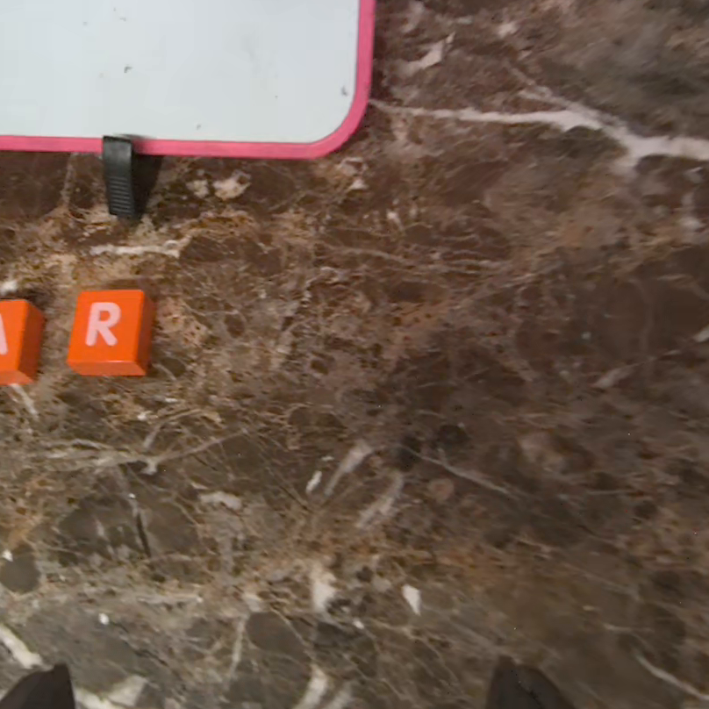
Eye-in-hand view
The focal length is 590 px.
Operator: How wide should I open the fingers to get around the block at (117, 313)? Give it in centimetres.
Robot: 3.3
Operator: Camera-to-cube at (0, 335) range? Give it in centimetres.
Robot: 24.5
